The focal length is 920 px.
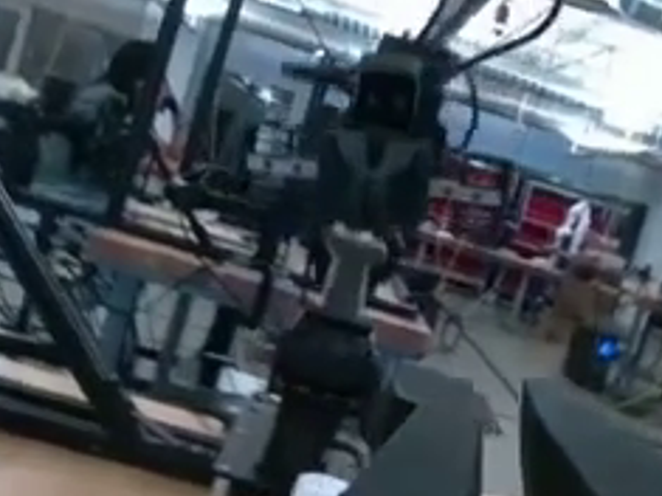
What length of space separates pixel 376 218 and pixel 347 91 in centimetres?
9.0

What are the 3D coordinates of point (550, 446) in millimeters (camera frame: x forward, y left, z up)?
(89, -22, -20)

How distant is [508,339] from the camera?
4.614 metres

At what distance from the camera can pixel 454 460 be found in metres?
0.081

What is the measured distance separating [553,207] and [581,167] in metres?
0.296

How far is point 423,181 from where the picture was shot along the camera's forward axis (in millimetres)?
595

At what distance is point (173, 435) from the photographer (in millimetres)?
802

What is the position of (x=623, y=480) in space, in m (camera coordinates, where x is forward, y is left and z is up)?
(0.077, -0.026, -0.020)

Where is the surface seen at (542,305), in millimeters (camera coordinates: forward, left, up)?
(4919, -1175, -317)

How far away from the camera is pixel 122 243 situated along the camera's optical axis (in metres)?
2.455

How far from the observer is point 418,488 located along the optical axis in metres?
0.075

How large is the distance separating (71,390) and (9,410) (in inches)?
3.25

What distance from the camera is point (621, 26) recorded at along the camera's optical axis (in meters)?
5.092

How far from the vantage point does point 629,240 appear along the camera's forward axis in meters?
4.940

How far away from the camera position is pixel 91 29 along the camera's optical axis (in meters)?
4.328
